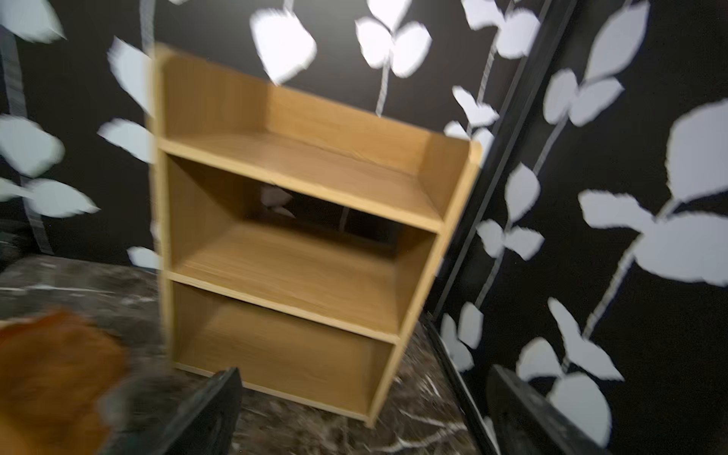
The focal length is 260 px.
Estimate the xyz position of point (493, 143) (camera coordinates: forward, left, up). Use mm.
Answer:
(575, -300, 192)

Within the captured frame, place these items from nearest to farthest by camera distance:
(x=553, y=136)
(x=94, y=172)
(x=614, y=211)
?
(x=614, y=211) < (x=553, y=136) < (x=94, y=172)

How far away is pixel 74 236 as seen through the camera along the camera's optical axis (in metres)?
0.539

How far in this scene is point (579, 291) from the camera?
0.376m

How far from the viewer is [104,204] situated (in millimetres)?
523

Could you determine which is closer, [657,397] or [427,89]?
[657,397]

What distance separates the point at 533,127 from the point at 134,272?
2.856 ft

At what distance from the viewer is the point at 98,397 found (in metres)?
0.332

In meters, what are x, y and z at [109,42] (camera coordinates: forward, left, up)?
(0.423, 0.417, 0.298)

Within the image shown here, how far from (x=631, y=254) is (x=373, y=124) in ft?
1.314

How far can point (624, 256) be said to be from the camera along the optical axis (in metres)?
0.332

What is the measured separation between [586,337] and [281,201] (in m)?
0.573

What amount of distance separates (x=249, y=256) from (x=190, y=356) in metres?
0.170

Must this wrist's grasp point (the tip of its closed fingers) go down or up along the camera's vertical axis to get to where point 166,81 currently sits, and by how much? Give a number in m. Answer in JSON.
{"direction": "up", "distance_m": 0.183}

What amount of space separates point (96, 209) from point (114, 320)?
24.0cm

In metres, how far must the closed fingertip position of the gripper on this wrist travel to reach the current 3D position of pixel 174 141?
0.280

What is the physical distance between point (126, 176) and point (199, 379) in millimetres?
404

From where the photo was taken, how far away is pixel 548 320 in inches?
16.27

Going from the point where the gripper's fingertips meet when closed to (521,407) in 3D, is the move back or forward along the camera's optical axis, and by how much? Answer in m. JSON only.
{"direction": "back", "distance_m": 0.023}

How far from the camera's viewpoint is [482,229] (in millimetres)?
599

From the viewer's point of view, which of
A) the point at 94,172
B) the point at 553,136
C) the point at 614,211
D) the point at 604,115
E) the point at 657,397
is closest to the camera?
the point at 657,397

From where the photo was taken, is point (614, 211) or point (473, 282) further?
point (473, 282)

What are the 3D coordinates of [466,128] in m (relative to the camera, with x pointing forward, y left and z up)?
(0.558, -0.233, 0.216)

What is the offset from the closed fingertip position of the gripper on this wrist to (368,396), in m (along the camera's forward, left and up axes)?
(0.318, -0.012, -0.194)

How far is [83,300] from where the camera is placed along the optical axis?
454 millimetres

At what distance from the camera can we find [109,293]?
0.481 metres

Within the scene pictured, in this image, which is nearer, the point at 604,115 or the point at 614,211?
the point at 614,211
